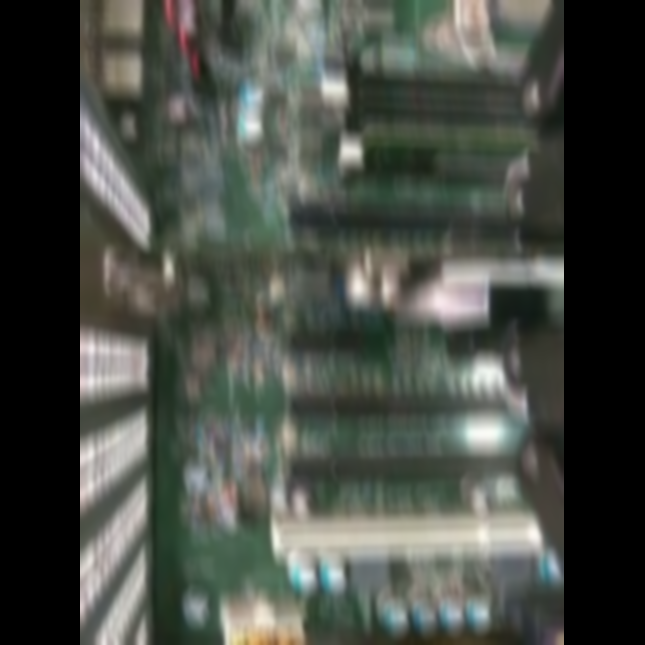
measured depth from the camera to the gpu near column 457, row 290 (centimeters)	12.8
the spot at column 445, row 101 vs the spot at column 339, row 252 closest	spot at column 339, row 252
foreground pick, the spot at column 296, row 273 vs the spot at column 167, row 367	spot at column 296, row 273
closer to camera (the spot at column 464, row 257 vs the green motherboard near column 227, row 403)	spot at column 464, row 257
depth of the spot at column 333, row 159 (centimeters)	20.4
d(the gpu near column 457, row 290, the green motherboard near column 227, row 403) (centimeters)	9.5
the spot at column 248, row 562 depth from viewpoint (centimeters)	19.1
